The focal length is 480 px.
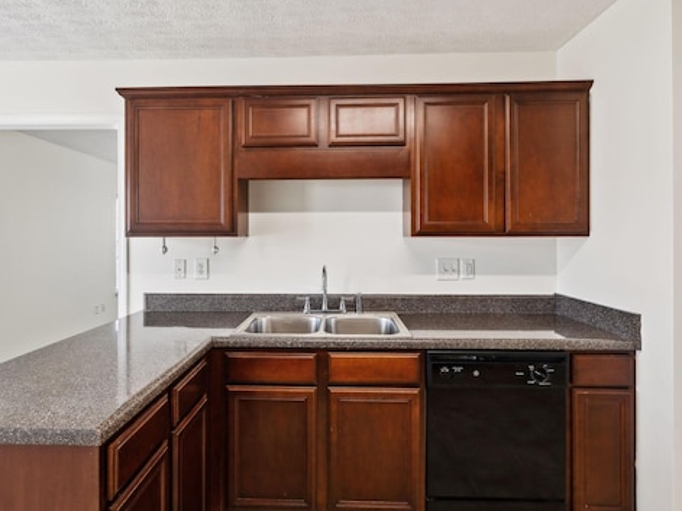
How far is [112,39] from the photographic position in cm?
250

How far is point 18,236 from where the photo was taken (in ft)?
14.4

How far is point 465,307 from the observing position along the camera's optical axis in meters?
2.83

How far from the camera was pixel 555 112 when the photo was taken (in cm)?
246

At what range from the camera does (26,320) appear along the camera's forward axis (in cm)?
452

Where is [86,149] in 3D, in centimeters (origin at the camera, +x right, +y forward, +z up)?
(-279, 510, 116)

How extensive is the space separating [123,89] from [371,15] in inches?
52.6

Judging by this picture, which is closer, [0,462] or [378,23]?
[0,462]

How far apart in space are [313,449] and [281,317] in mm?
783

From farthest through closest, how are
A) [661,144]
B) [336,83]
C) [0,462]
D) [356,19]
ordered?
[336,83] → [356,19] → [661,144] → [0,462]

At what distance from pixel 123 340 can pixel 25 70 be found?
191 cm

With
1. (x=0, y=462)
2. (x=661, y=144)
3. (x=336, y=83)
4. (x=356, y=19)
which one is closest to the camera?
(x=0, y=462)

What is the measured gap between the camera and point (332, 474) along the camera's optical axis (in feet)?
7.26

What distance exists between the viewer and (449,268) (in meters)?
2.84

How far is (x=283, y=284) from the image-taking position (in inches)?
113

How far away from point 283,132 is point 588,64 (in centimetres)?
161

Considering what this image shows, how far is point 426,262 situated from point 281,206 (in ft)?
3.05

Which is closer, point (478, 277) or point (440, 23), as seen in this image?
point (440, 23)

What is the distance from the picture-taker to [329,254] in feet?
9.40

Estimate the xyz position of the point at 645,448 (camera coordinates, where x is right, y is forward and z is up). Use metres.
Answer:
(1.29, 2.08, -0.81)

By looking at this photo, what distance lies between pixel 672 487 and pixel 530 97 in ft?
5.98

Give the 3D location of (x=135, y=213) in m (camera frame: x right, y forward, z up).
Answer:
(-1.11, 2.53, 0.23)

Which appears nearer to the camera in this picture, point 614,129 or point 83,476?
point 83,476
